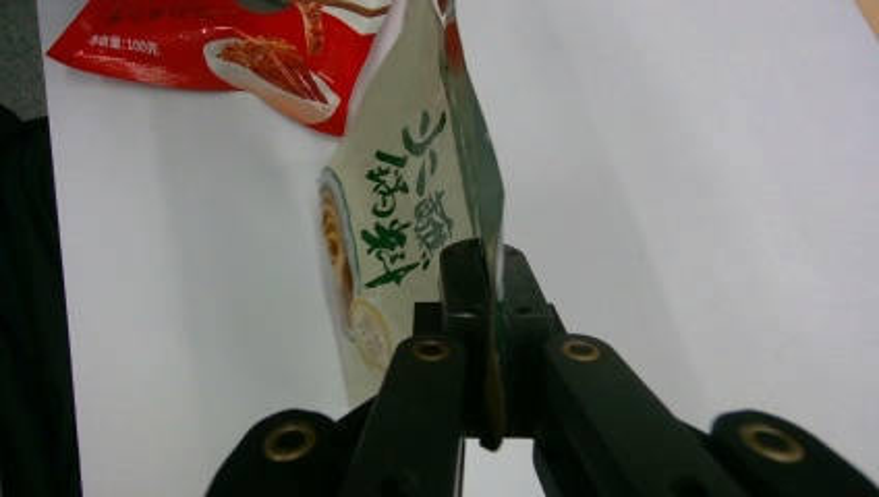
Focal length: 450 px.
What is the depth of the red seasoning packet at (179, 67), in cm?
23.0
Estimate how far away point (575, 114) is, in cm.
25.9
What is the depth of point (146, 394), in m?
0.202
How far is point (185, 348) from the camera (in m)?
0.208
